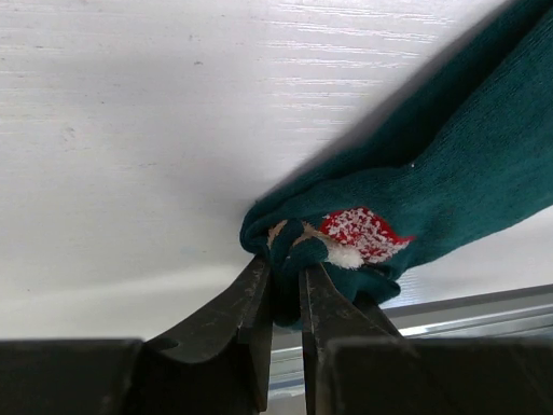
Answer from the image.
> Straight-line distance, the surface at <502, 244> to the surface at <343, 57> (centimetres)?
I'd say 14.4 centimetres.
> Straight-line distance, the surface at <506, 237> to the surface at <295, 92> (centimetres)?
I'd say 14.2 centimetres.
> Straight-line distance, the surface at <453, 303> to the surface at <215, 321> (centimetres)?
I'd say 20.7 centimetres.
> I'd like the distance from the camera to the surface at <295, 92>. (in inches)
About 4.5 inches.
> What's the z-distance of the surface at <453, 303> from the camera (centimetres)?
About 25.0 centimetres from the camera.
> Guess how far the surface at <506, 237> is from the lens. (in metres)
0.196 metres or so.
